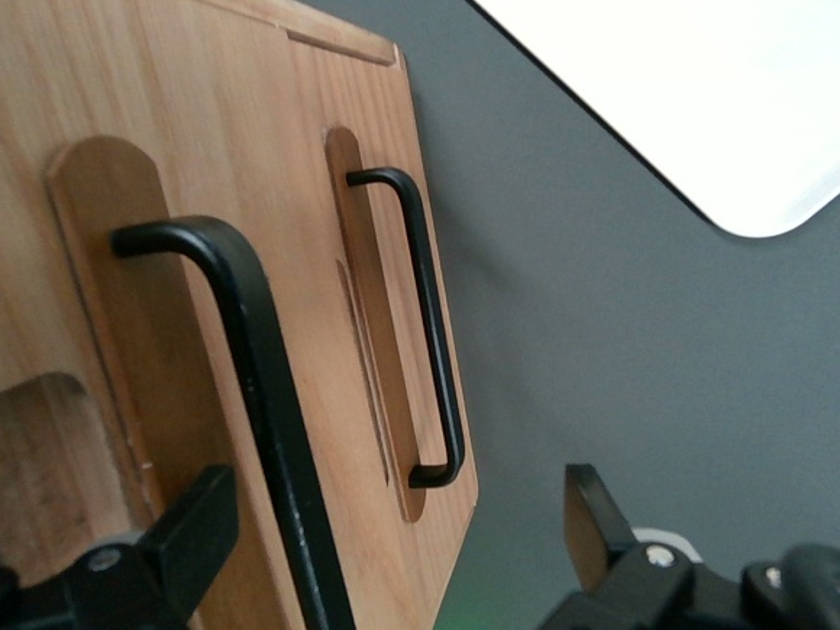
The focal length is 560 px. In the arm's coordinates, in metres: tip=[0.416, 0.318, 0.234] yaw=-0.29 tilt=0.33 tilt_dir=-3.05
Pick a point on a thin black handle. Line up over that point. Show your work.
Thin black handle: at (257, 385)
Going straight down, the gripper lands at: (528, 271)
Offset right in the picture ≈ -0.022 m
Offset up in the picture ≈ 0.036 m, after correcting for the viewing angle (in raw pixels, the point is below the landing spot)
Picture right, in the arm's axes = (cos(yaw), sin(yaw)) = (cos(-0.29), sin(-0.29)) = (0.958, -0.286)
Picture up, in the arm's axes = (-sin(yaw), cos(yaw)) = (0.286, 0.958)
Move = offset right × picture right + offset up × picture up = -0.022 × (0.958, -0.286) + 0.036 × (0.286, 0.958) = (-0.011, 0.041) m
Goal = tip + move = (0.416, 0.318) + (-0.011, 0.041) = (0.405, 0.359) m
Distance to move = √((-0.011)² + 0.041²) = 0.042 m
Lined up before the move (within 0.02 m)? 0.042 ≥ 0.02, so no
